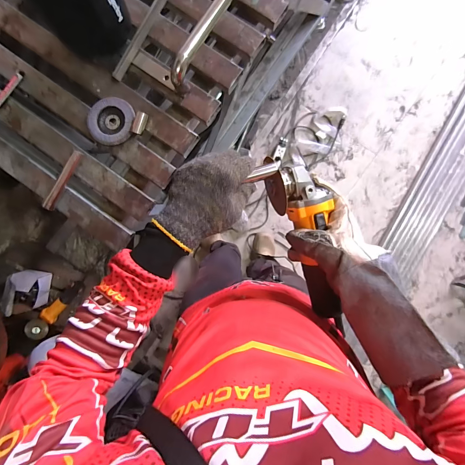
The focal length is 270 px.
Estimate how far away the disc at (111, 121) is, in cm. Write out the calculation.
Endpoints: (111, 96), (111, 146)
Physical span ≈ 9.6 cm
Apparent span = 146 - 96 = 50 px
Depth = focal length × physical span / apparent span = 270 × 9.6 / 50 = 51.8 cm
